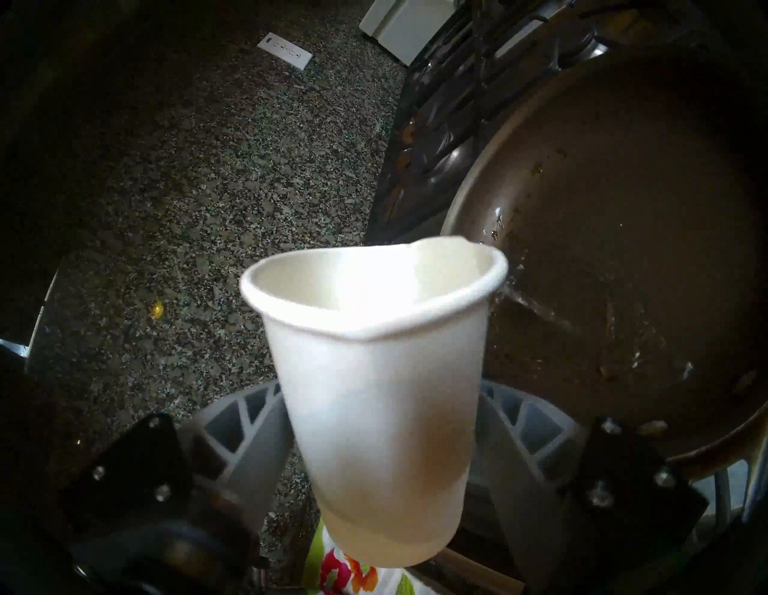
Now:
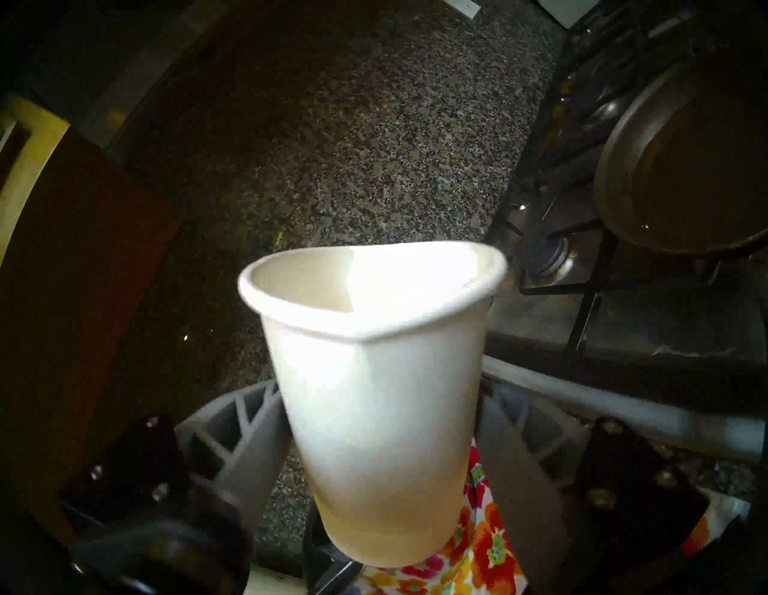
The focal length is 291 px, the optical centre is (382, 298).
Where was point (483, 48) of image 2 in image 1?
[317, 102]
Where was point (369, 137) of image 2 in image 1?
[187, 228]
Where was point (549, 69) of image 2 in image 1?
[390, 115]
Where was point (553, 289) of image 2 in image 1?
hidden
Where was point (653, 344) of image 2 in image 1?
hidden
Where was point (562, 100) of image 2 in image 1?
[404, 150]
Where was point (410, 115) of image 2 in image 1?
[237, 193]
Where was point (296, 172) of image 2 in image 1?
[99, 291]
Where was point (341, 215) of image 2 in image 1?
[164, 334]
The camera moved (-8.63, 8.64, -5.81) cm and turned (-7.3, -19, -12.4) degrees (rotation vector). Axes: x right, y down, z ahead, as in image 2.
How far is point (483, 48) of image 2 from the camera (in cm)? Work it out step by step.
Same point in image 1: (317, 102)
Lens distortion: too large to triangulate
Estimated depth ≈ 56.7 cm
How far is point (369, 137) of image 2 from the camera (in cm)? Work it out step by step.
Same point in image 1: (187, 228)
Lens distortion: too large to triangulate
Estimated depth ≈ 49.4 cm
